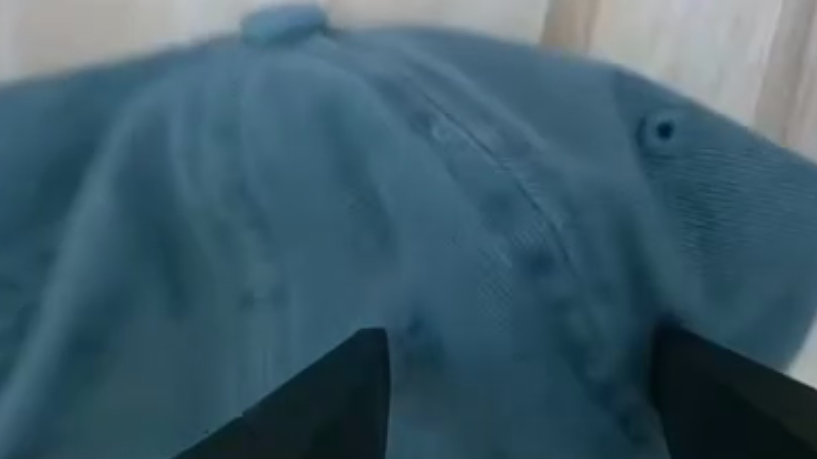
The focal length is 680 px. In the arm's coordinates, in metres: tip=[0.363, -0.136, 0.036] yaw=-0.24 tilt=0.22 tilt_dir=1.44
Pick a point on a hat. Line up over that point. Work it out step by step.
Hat: at (81, 247)
Going straight down, the gripper lands at: (506, 317)
Gap right in the image ≈ -0.088 m
Gap up in the image ≈ 0.011 m
Image right, in the arm's axes = (cos(yaw), sin(yaw)) = (cos(-0.24), sin(-0.24)) = (0.971, -0.238)
Image up, in the arm's axes = (-sin(yaw), cos(yaw)) = (0.238, 0.971)
Move = gap right · image right + gap up · image up = -0.088 · (0.971, -0.238) + 0.011 · (0.238, 0.971) = (-0.083, 0.032) m
Goal = tip + move = (0.363, -0.136) + (-0.083, 0.032) = (0.280, -0.104) m
Length of the move = √((-0.083)² + 0.032²) = 0.089 m
Lined up before the move (within 0.02 m)? 0.089 ≥ 0.02, so no
